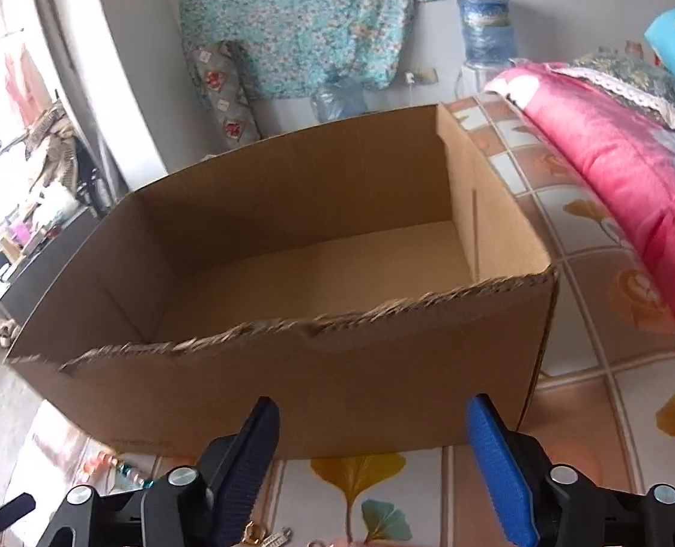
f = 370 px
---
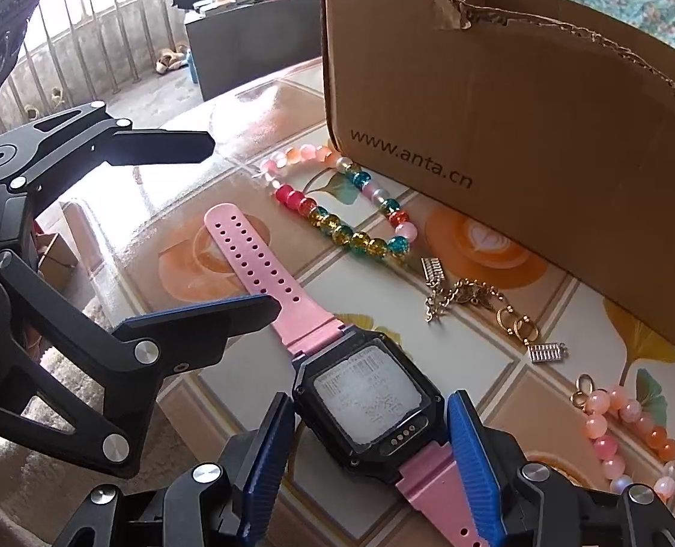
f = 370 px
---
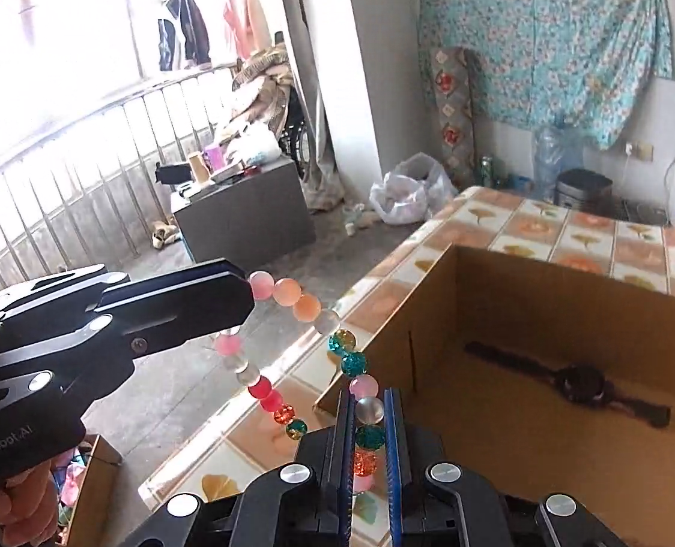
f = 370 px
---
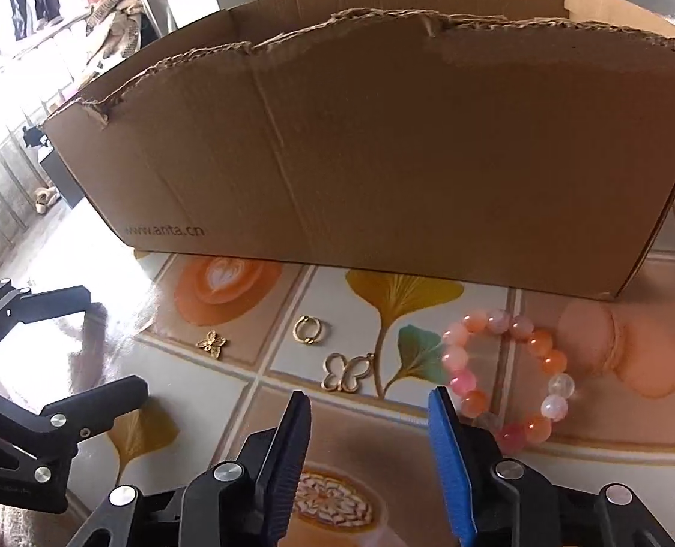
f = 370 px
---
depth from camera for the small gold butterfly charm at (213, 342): 16.5 cm.
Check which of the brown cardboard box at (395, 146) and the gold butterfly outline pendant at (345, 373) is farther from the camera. The gold butterfly outline pendant.
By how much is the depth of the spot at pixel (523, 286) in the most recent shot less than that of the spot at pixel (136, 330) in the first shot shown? 15.1 cm.
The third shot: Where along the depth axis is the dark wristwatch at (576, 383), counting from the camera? 28.1 cm.
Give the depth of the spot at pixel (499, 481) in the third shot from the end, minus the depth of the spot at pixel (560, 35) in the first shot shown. -129.8 cm.
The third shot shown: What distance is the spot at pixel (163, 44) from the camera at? 178.5 cm.
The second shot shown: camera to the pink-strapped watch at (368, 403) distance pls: 11.3 cm.
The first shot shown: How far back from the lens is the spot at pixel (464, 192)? 23.5 cm.
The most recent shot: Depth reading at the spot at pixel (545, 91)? 7.8 cm.
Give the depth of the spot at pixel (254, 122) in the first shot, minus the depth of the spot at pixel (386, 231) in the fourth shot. 174.2 cm.
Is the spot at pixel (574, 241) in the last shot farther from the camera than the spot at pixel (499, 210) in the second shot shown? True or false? False.
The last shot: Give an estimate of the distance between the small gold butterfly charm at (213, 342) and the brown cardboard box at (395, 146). 11.8 cm.
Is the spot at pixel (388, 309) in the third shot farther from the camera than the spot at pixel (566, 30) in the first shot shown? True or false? False.
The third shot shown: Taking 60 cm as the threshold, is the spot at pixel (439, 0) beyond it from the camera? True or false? True.
